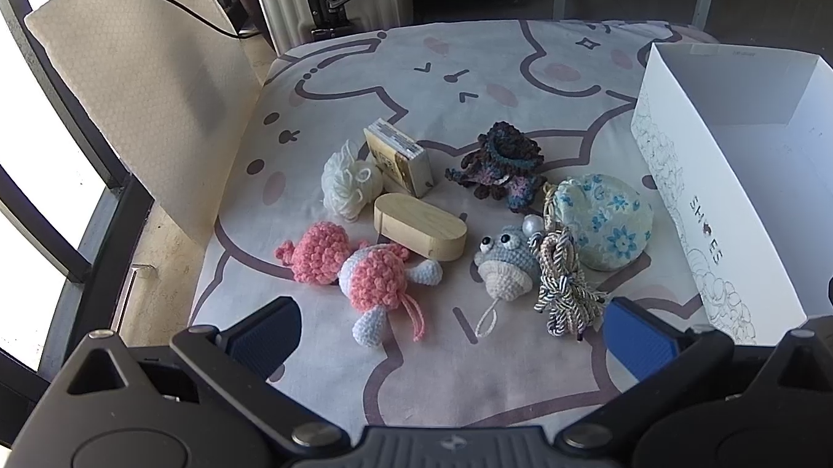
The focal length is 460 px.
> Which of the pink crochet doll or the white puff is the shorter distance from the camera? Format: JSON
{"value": "pink crochet doll"}
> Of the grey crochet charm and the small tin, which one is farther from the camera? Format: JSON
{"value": "small tin"}
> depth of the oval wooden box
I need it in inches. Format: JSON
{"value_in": 15.5}
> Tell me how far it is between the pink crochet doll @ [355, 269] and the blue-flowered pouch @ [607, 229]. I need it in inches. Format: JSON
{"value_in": 8.5}
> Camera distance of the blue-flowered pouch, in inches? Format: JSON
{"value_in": 15.2}
